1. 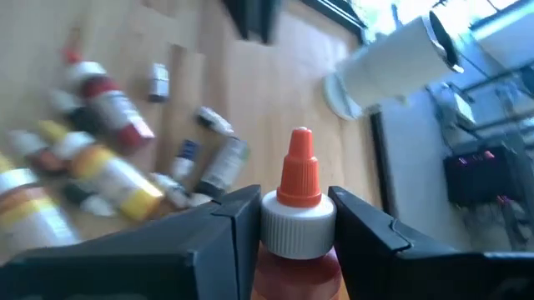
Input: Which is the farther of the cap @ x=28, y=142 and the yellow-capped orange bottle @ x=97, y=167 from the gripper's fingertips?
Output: The cap.
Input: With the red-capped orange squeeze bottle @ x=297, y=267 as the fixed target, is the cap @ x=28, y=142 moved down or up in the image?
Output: Down.
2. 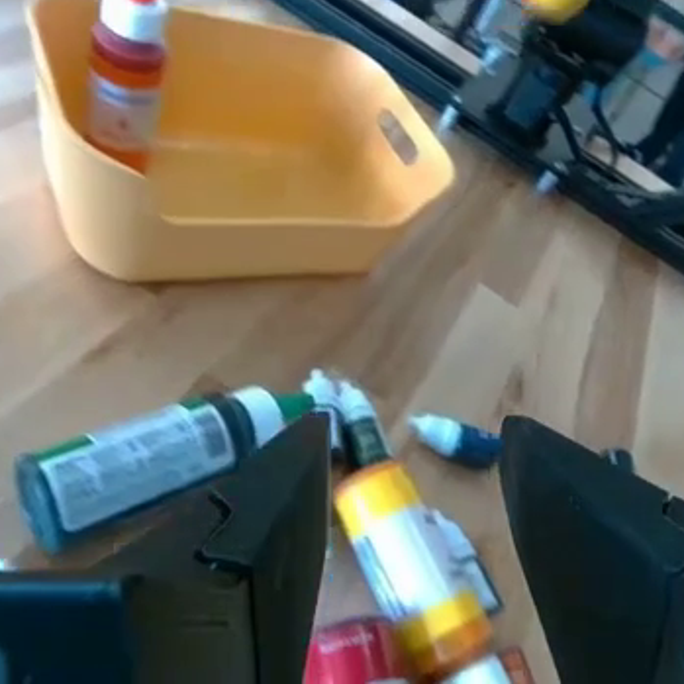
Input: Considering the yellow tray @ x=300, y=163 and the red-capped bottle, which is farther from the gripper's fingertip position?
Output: The yellow tray.
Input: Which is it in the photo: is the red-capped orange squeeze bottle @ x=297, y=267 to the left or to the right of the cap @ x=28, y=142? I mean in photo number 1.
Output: Right.
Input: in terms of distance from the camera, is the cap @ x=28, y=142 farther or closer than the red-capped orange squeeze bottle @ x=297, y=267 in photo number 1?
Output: Farther.
